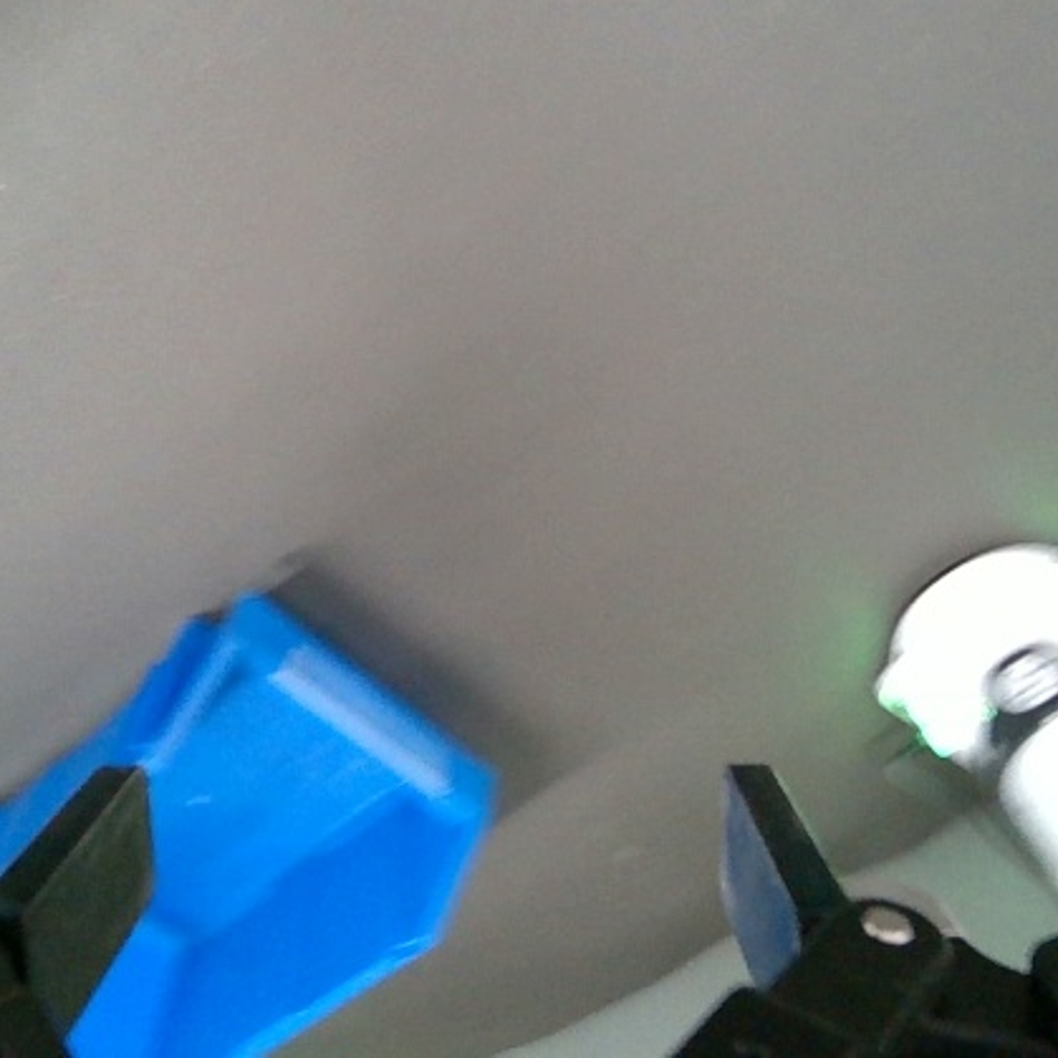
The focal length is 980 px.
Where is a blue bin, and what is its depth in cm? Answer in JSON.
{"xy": [319, 816], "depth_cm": 81.8}
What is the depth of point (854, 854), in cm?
89.4
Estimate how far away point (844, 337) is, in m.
0.637
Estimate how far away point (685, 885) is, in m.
0.903
